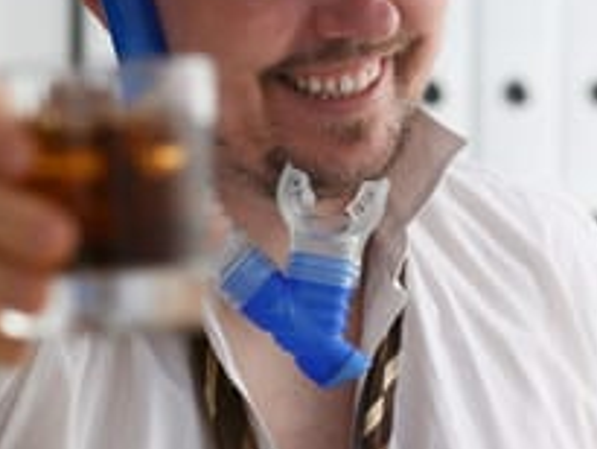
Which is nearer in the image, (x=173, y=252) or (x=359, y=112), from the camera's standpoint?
(x=173, y=252)

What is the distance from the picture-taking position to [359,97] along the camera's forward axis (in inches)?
45.9

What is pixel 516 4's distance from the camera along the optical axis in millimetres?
2195

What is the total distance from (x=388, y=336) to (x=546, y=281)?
0.53ft

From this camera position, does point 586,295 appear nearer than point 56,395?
No

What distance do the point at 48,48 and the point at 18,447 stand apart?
112cm

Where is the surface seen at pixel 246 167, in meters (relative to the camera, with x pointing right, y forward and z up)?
(-0.03, 1.17, 0.04)

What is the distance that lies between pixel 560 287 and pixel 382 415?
22cm

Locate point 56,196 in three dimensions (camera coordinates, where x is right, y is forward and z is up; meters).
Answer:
(-0.08, 0.62, 0.01)

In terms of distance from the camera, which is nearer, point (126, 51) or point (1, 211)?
point (1, 211)

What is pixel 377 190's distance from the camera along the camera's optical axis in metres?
1.23

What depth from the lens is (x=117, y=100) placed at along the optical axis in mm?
620

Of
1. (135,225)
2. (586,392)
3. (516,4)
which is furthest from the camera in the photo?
(516,4)

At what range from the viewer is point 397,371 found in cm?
123

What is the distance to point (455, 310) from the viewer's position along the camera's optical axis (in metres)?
1.29

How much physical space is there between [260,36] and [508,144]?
43.7 inches

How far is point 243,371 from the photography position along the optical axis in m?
1.21

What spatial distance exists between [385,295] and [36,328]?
2.10ft

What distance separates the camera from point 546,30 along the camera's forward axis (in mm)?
2206

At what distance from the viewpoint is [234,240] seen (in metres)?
1.04

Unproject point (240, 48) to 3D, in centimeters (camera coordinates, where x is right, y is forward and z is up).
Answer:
(-4, 115, 11)

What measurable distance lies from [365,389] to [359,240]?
0.10 meters

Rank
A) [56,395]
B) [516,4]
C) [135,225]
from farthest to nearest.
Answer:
[516,4], [56,395], [135,225]
